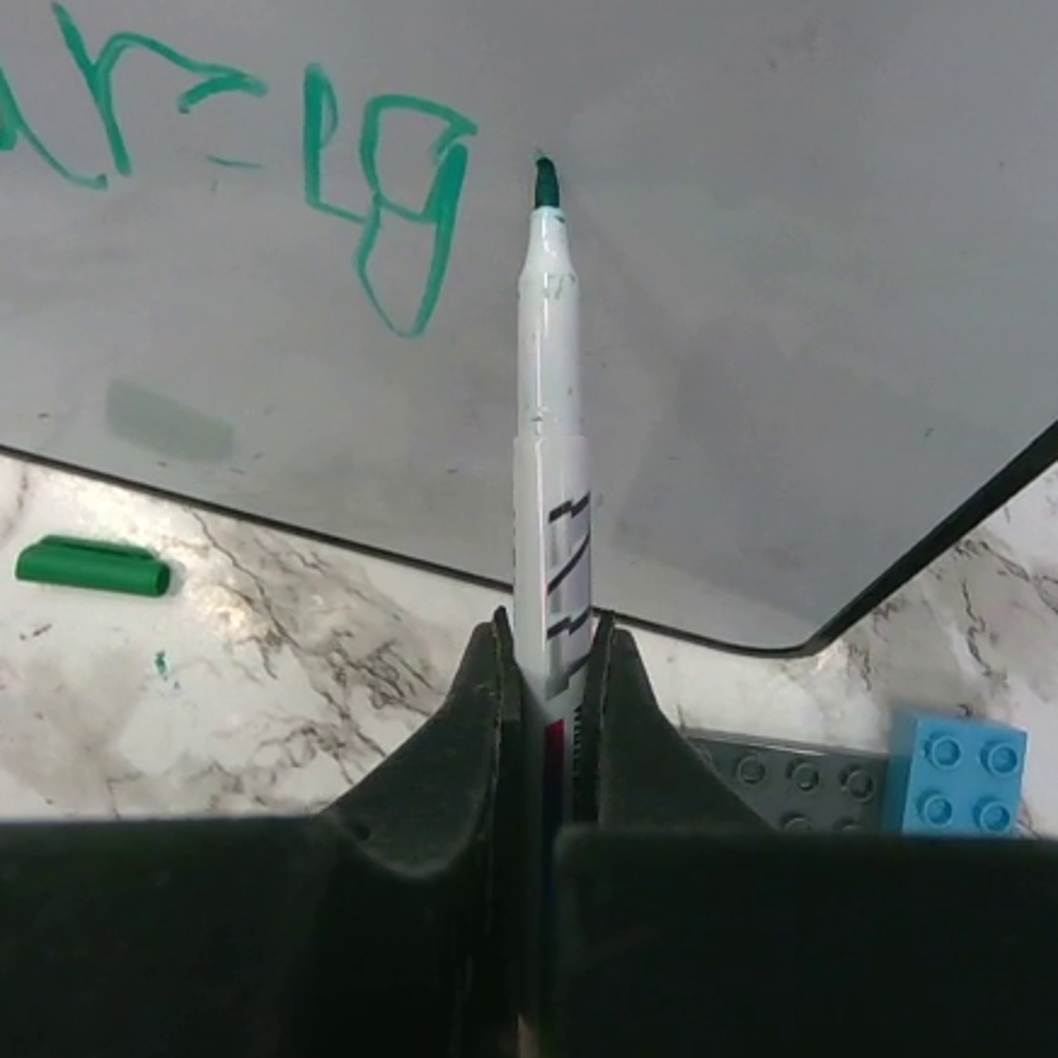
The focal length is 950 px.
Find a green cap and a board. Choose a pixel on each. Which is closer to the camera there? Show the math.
Green cap: at (76, 562), depth ≈ 27.9 cm
Board: at (177, 207), depth ≈ 15.5 cm
Depths: 15.5 < 27.9
Closer: board
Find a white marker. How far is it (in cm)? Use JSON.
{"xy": [548, 441], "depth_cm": 11.9}
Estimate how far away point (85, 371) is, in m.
0.222
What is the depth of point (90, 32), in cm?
12.4
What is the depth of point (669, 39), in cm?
10.4
